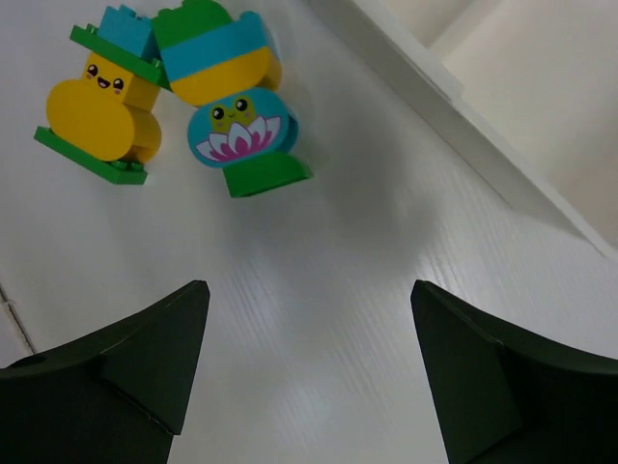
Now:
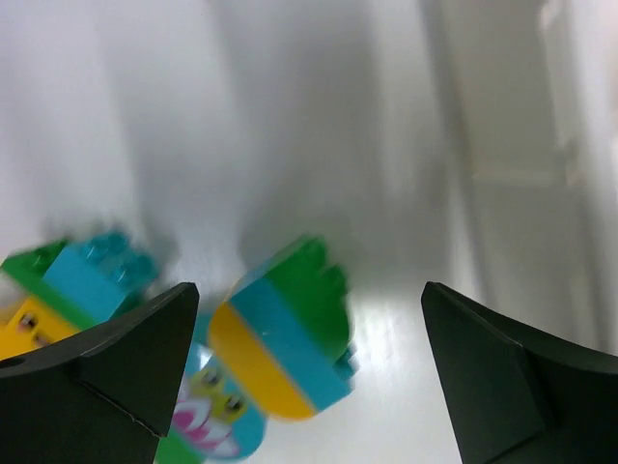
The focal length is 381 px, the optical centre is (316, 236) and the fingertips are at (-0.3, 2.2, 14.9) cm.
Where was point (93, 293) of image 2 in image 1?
[128, 35]
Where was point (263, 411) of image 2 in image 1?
[256, 84]
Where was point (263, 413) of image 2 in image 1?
[260, 85]
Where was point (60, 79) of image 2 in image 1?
out of view
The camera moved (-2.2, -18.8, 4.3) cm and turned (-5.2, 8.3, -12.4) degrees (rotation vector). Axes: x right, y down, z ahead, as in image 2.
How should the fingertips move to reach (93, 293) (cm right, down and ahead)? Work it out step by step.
Same point in image 1: (128, 35)
Lens distortion: small
With the camera's turn undone = (128, 35) rotated by (5.2, -8.3, 12.4) degrees = (100, -79)
Parallax in y = -79 - 293 = -372 px
Pixels from centre = -79 - 236 = -315 px
Depth = (focal length · move down - pixels from centre · move ahead) / parallax = (381 · (-18.8) - (-315) · 4.3) / (-372) = (-7162.8 - (-1354.5)) / (-372) = -5808.3 / (-372) = 15.6 cm
Right of the camera = (x - centre x) · depth / focal length = (93 - 316) · 15.6 / 381 = -9.1 cm
Down from the camera = (y - centre y) · depth / focal length = (293 - 236) · 15.6 / 381 = 2.3 cm
From the fingertips = (right, down, depth) - fingertips = (-9.1, 2.3, 15.6) - (-0.3, 2.2, 14.9) = (-8.8, 0.1, 0.7) cm
Between the fingers? no
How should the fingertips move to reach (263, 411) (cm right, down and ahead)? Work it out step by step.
Same point in image 1: (256, 84)
Lens distortion: small
With the camera's turn undone = (256, 84) rotated by (5.2, -8.3, 12.4) degrees = (235, 21)
Parallax in y = 21 - 411 = -390 px
Pixels from centre = 21 - 236 = -215 px
Depth = (focal length · move down - pixels from centre · move ahead) / parallax = (381 · (-18.8) - (-215) · 4.3) / (-390) = (-7162.8 - (-924.5)) / (-390) = -6238.3 / (-390) = 16.0 cm
Right of the camera = (x - centre x) · depth / focal length = (263 - 316) · 16.0 / 381 = -2.2 cm
Down from the camera = (y - centre y) · depth / focal length = (411 - 236) · 16.0 / 381 = 7.3 cm
From the fingertips = (right, down, depth) - fingertips = (-2.2, 7.3, 16.0) - (-0.3, 2.2, 14.9) = (-1.9, 5.1, 1.1) cm
Between the fingers? no
